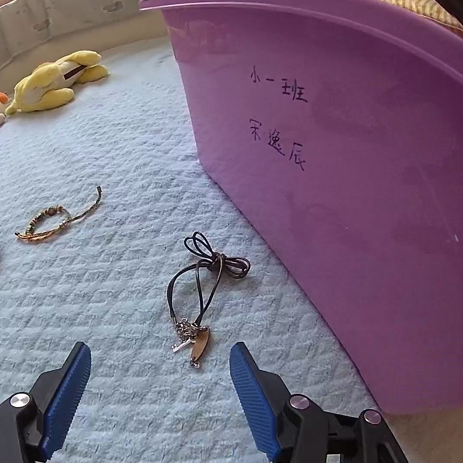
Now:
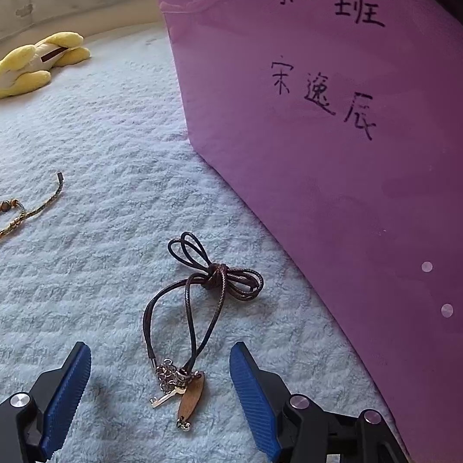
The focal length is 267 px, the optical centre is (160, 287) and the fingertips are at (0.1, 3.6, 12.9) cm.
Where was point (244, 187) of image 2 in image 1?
[239, 199]
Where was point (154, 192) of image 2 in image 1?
[173, 203]
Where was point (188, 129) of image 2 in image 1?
[198, 150]
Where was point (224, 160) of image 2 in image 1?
[226, 178]
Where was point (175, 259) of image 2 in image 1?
[189, 251]
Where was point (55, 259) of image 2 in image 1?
[99, 252]
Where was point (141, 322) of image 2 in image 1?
[165, 294]
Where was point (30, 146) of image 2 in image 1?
[67, 161]
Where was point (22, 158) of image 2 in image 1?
[60, 171]
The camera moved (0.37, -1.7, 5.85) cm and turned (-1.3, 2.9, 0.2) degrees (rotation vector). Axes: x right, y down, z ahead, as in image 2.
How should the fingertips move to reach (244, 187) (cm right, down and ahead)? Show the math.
Same point in image 1: (239, 199)
Lens distortion: noticeable, but triangulation still works here
Corrected for the turn = (239, 199) rotated by (1.3, -2.9, -0.2) degrees = (225, 193)
Parallax in x = 225 - 244 = -19 px
Pixels from centre = 225 - 160 = 65 px
Depth = (focal length * move right - pixels from centre * move ahead) / parallax = (267 * 0.37 - 65 * 5.85) / (-19) = (98.79 - 380.25) / (-19) = -281.46 / (-19) = 14.8 cm
Right of the camera: about 5.1 cm
Down from the camera: about -6.0 cm
Offset = (right, down, depth) - fingertips = (5.1, -6.0, 14.8) - (0.1, 3.6, 12.9) = (5.0, -9.6, 1.9) cm
Would the fingertips close on that exact spot? no
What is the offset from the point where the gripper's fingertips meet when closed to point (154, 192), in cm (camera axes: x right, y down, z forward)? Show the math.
Same point in image 1: (173, 203)
Lens distortion: small
Corrected for the turn = (173, 203) rotated by (1.3, -2.9, -0.2) degrees = (159, 196)
Parallax in x = 159 - 154 = 5 px, too small to triangulate
Depth: about 17.4 cm
Right of the camera: about -0.4 cm
Down from the camera: about -6.5 cm
Offset = (right, down, depth) - fingertips = (-0.4, -6.5, 17.4) - (0.1, 3.6, 12.9) = (-0.5, -10.1, 4.5) cm
Would the fingertips close on that exact spot? no
